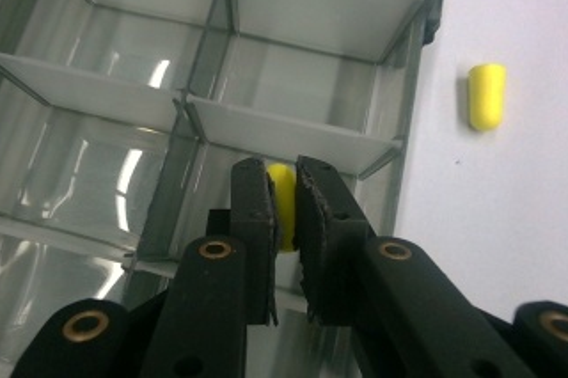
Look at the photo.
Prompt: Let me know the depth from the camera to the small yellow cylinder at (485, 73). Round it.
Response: 15 cm.

